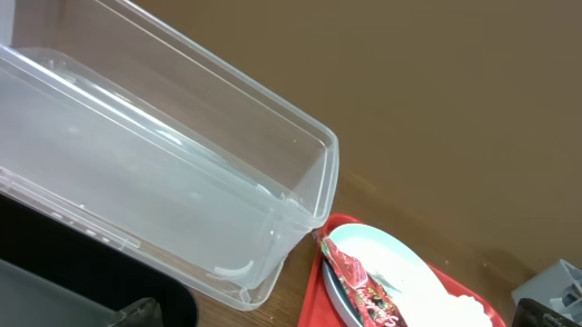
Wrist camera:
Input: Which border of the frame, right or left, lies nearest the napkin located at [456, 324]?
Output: right
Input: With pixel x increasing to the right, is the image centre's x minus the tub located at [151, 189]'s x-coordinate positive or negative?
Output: positive
